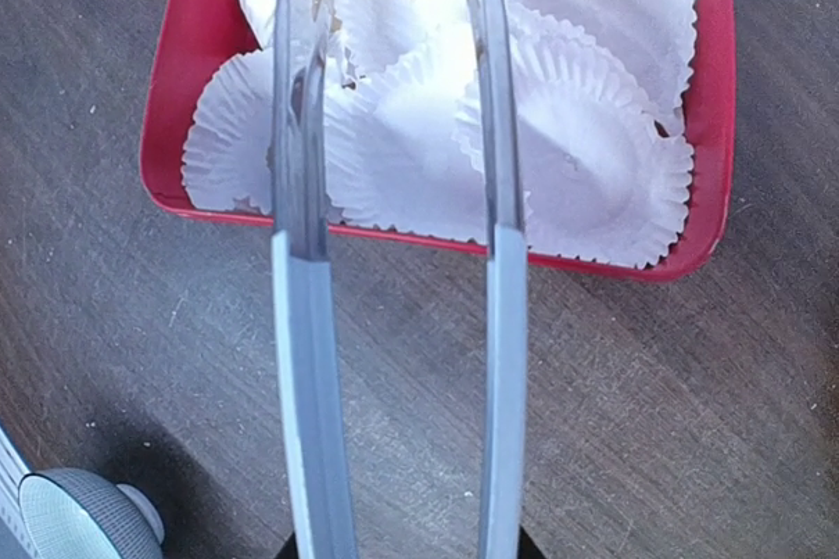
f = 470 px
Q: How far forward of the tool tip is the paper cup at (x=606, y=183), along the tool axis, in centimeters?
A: 8.1 centimeters
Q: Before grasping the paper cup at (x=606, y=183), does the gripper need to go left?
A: No
